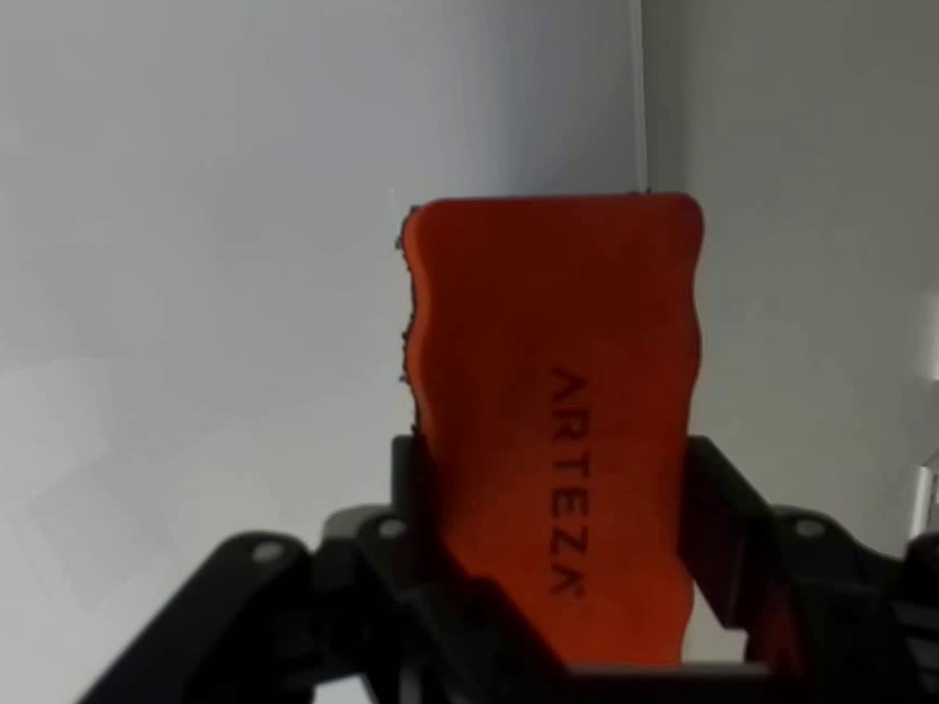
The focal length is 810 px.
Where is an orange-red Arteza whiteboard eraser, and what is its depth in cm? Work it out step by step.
Position in the image: (552, 334)
Edge pixels: (416, 429), (686, 429)
Apparent span = 686 - 416 = 270 px
Actual span ≈ 5.2 cm
Distance = focal length · actual span / apparent span = 810 · 5.2 / 270 = 15.6 cm
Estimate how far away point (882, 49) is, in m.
0.440
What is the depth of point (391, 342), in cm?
26.5
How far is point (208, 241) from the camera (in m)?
0.217
